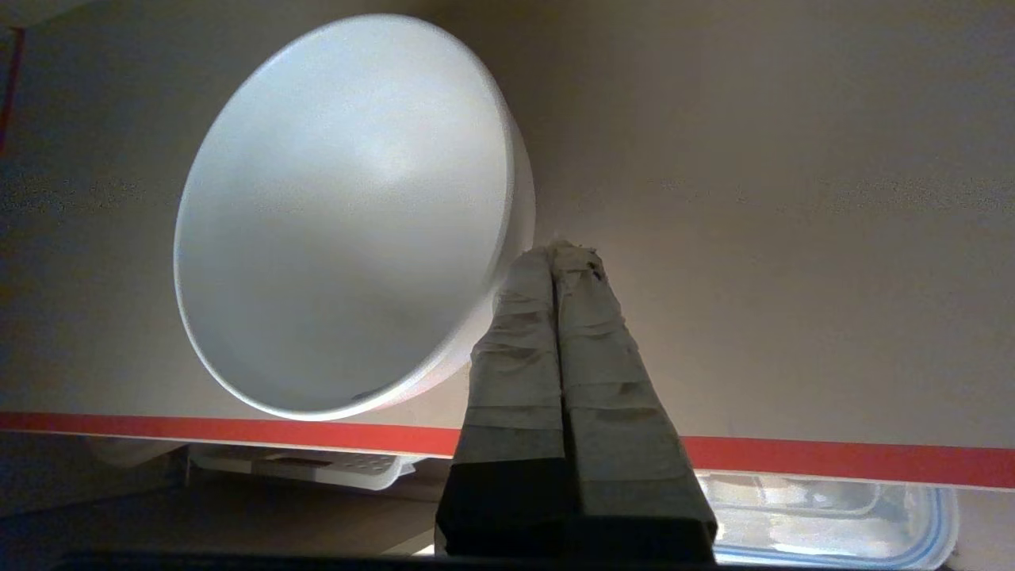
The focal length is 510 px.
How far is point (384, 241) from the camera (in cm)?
18.5
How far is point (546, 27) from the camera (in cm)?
19.9
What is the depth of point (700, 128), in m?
0.172
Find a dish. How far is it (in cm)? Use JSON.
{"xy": [341, 215], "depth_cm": 18.8}
